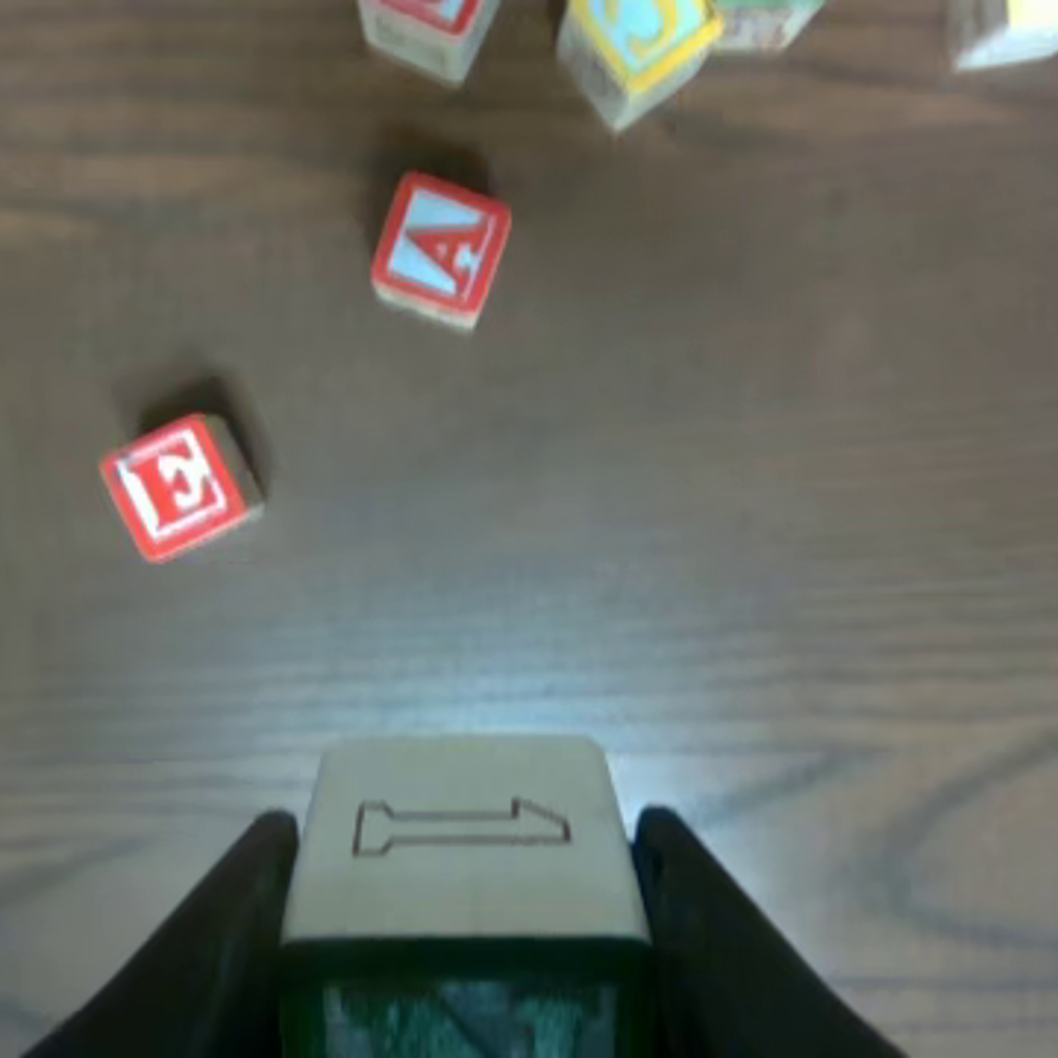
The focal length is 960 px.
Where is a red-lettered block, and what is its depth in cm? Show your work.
Position in the image: (183, 489)
Endpoints: (154, 432), (208, 539)
Size in the image = √((208 − 154)² + (539 − 432)²) = 120 px
Physical size ≈ 3.1 cm
Distance from the camera = focal length × physical size ÷ size in the image = 960 × 3.1 ÷ 120 = 24.8 cm
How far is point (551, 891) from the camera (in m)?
0.075
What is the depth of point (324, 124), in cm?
27.2
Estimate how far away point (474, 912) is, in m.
0.073
